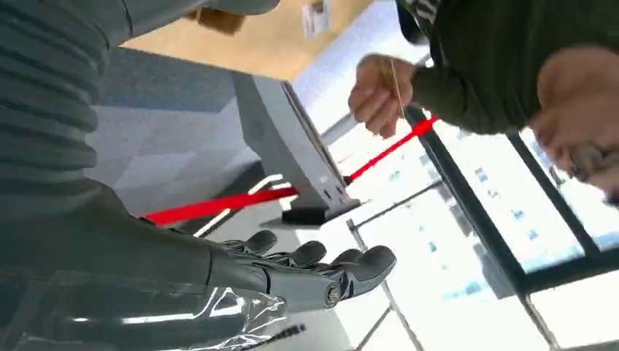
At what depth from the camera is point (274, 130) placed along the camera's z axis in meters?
1.384

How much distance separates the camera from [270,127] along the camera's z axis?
1.393 m

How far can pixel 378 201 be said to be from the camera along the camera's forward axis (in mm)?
3660

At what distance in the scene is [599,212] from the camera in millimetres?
2380
